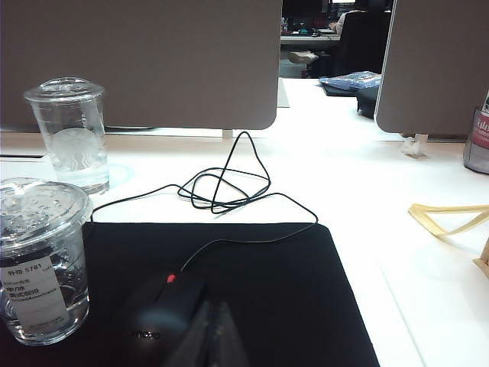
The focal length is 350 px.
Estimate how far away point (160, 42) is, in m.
0.630
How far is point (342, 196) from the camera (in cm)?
50.8
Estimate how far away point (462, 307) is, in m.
0.317
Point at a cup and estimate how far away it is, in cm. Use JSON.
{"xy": [66, 103], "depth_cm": 42.4}
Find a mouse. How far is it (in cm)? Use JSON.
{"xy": [151, 323], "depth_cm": 25.9}
